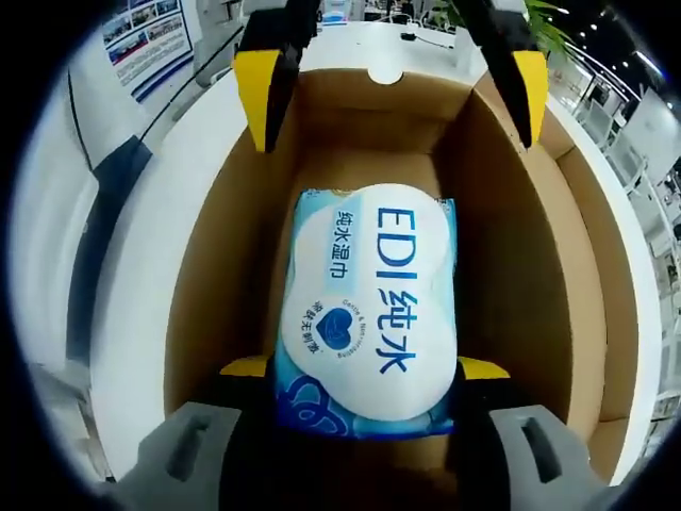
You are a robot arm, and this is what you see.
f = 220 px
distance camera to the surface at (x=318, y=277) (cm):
9.2
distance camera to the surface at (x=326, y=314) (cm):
8.6
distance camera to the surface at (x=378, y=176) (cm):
19.3
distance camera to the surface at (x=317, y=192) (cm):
11.4
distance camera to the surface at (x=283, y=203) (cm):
17.1
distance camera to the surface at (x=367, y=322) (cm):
8.4
